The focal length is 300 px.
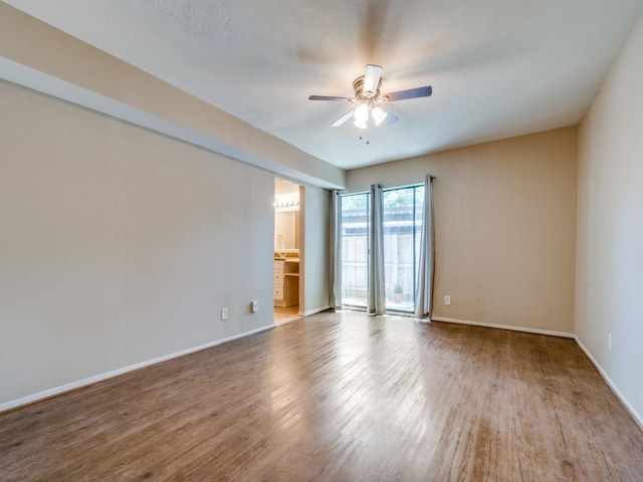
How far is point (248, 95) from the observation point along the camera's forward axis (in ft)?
9.41

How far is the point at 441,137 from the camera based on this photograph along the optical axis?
13.1ft

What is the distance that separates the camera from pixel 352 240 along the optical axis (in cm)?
557

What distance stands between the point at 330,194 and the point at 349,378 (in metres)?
3.74

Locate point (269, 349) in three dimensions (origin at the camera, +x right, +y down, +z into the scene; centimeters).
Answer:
(-59, 124, 337)

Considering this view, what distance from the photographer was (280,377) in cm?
265

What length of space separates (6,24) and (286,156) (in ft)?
8.90

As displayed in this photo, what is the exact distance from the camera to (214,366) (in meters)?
2.91

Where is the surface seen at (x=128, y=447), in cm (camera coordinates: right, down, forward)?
(-111, 119, 171)

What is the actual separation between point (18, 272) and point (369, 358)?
3.02m

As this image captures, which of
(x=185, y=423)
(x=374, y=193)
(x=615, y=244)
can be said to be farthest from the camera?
(x=374, y=193)

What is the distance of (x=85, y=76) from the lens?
217cm

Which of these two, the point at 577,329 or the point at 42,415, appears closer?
the point at 42,415

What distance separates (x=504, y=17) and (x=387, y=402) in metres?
2.76

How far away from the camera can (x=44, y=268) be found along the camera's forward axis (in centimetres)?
227

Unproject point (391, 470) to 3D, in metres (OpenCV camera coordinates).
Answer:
(0.36, 1.19, 1.53)

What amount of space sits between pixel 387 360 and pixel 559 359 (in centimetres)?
174

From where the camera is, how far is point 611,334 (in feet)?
7.98

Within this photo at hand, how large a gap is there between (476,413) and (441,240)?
116 inches

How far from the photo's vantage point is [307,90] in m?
2.79

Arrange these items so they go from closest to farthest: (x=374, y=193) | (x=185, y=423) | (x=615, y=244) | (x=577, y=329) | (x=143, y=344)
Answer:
(x=185, y=423)
(x=615, y=244)
(x=143, y=344)
(x=577, y=329)
(x=374, y=193)

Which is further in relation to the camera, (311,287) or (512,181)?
(311,287)

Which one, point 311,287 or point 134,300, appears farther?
point 311,287
